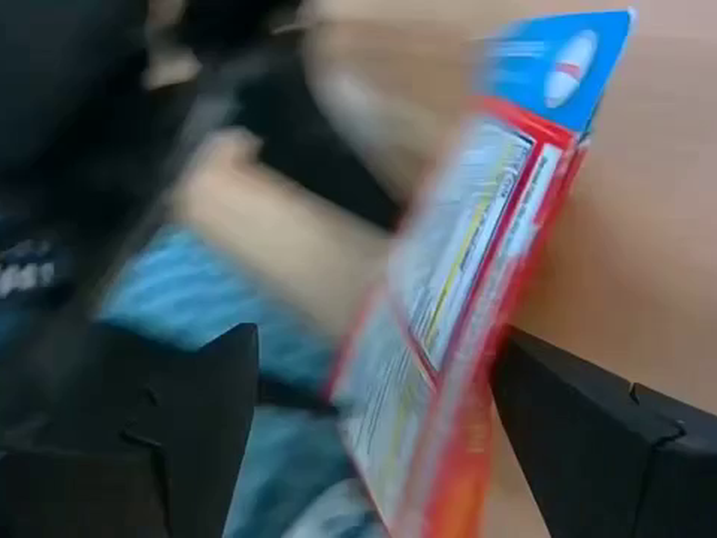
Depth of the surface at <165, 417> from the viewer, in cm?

I'd say 6.2 centimeters.

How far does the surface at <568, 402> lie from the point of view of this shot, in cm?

That's 8.0 centimeters.

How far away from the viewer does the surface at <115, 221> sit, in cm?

12.4 centimeters, roughly.

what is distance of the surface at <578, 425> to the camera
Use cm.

Close to 7.7 centimeters.

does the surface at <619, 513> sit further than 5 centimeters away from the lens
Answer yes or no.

Yes.

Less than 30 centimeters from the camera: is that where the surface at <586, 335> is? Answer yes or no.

Yes.

